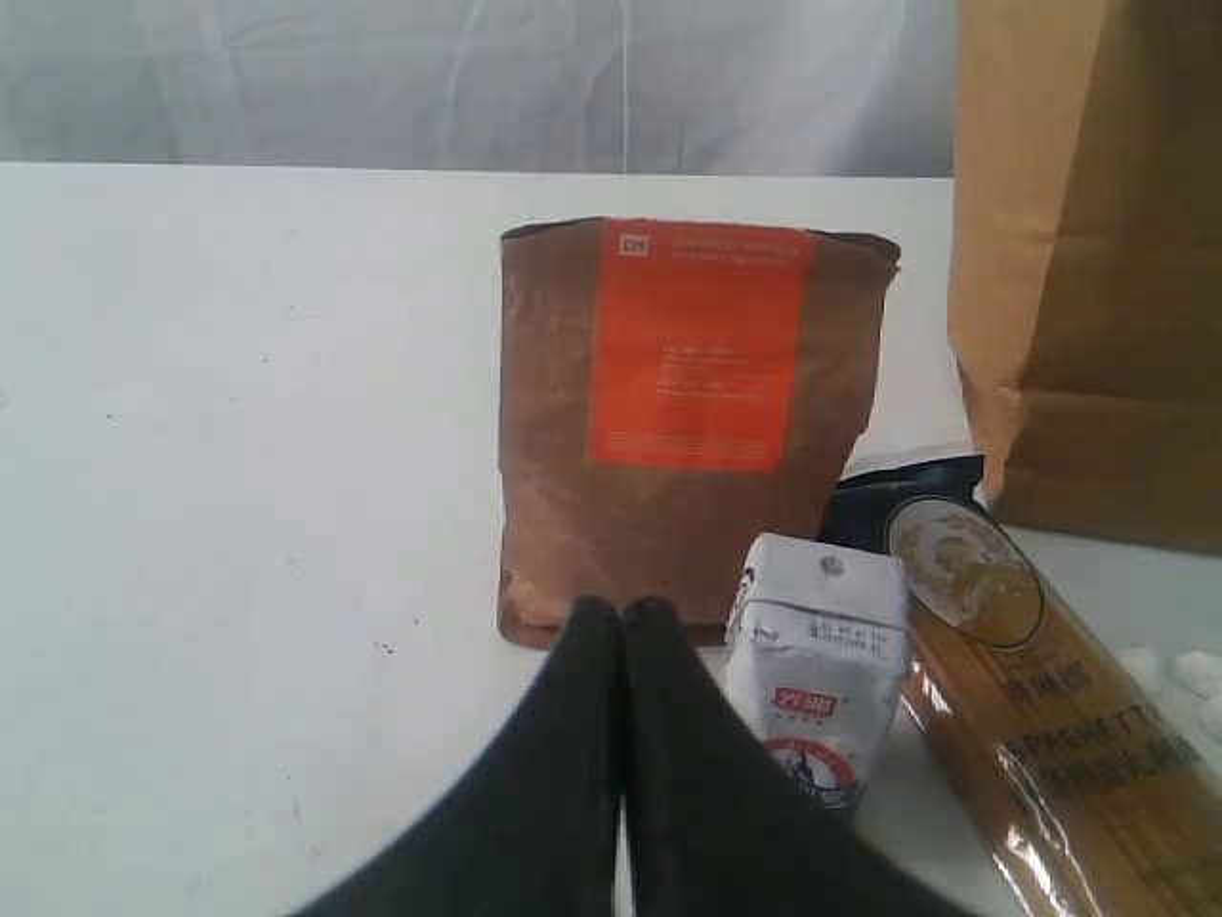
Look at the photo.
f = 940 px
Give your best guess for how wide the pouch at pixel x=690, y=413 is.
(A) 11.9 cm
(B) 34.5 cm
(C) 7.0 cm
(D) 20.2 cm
A
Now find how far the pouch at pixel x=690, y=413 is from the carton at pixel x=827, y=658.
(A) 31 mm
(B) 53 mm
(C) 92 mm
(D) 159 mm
C
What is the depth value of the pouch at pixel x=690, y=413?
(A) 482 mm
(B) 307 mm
B
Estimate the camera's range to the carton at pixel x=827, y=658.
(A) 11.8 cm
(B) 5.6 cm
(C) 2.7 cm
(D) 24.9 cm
D
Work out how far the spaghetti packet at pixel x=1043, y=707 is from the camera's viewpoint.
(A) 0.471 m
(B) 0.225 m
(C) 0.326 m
C
